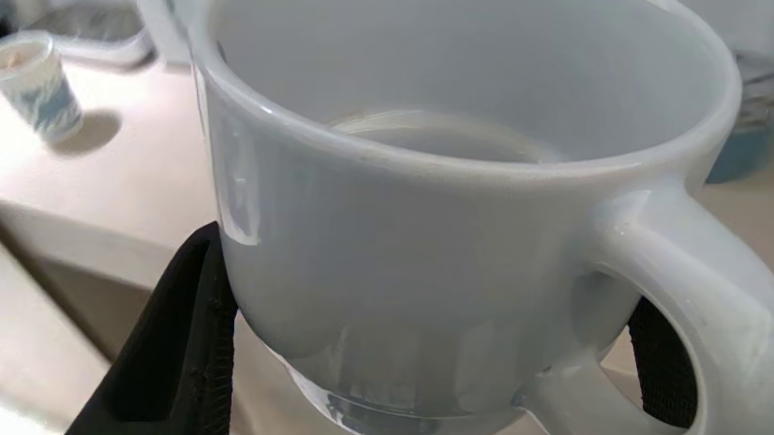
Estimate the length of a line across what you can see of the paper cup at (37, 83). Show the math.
Real span ~ 6.7 cm
Endpoints: (13, 108), (61, 61)
Span in pixels = sqrt((61 - 13)**2 + (108 - 61)**2) = 67 px
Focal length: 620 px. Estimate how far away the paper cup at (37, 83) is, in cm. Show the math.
Distance = focal length * real span / span in pixels = 620 * 6.7 / 67 = 62.0 cm
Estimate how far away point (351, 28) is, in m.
0.125
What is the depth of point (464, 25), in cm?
12.8
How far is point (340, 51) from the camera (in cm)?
12.7
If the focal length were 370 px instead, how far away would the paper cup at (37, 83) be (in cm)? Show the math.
Distance = focal length * real span / span in pixels = 370 * 6.7 / 67 = 37.0 cm
